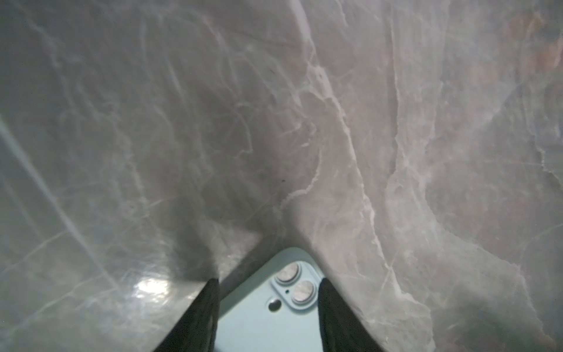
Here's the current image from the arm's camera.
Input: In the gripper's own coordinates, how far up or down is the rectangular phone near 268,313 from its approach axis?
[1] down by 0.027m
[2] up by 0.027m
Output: 1
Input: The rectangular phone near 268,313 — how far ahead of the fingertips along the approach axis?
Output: 0.006m
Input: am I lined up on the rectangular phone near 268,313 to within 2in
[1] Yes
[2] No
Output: 1
